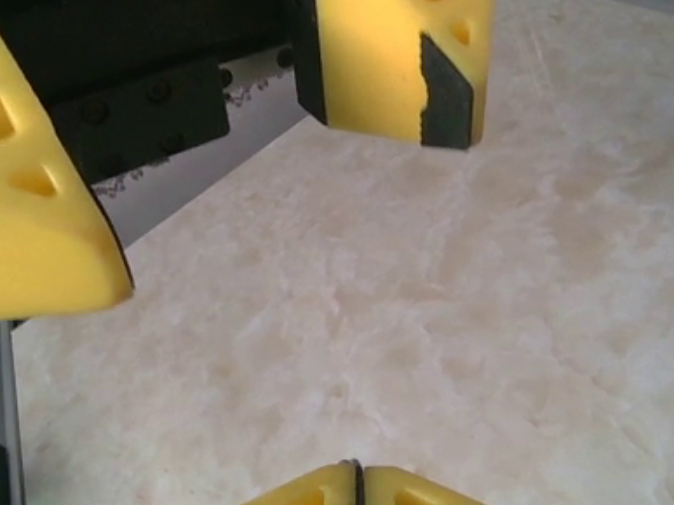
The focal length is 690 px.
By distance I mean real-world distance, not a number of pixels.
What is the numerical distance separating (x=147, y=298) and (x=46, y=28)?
557mm

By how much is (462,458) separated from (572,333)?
107 millimetres

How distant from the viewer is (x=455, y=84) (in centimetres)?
12.2

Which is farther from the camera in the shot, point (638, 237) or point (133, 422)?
point (133, 422)

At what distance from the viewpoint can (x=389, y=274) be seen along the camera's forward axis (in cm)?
55.2

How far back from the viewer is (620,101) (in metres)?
0.563

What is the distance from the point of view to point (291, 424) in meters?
0.492

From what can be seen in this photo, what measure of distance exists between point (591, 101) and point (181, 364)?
41.7 centimetres

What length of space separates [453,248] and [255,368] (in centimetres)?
18.4

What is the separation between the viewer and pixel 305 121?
2.570 ft

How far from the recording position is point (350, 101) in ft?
0.527

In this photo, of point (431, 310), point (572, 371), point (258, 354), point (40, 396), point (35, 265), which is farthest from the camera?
point (40, 396)

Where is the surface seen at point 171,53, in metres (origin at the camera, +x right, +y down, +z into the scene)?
(-0.040, -0.048, 0.167)

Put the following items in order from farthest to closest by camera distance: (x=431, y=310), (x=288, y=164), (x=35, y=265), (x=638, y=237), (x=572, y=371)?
1. (x=288, y=164)
2. (x=431, y=310)
3. (x=638, y=237)
4. (x=572, y=371)
5. (x=35, y=265)

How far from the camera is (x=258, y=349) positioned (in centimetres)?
56.0

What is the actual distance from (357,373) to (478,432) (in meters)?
0.107

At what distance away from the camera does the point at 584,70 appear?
24.10 inches

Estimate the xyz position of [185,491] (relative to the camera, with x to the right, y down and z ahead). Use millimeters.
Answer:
(-108, 171, 494)

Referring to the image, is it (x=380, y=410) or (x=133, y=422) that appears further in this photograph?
(x=133, y=422)

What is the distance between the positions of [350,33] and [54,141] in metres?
0.073

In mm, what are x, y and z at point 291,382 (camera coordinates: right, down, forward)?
(-34, 98, 520)

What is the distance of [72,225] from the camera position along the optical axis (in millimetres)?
93
